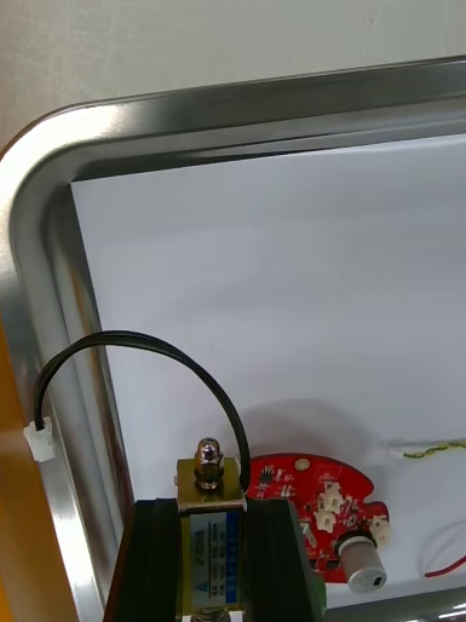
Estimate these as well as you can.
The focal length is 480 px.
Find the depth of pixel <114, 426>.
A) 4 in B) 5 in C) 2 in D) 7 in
D)
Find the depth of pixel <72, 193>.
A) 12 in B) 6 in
B)
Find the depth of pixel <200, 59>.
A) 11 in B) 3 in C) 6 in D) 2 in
C)
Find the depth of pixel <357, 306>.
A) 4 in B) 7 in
B)
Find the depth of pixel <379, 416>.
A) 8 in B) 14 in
A)
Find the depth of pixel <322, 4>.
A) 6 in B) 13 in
A)
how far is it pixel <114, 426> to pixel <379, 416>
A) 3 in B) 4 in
B)
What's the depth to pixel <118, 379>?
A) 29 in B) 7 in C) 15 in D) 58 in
B)
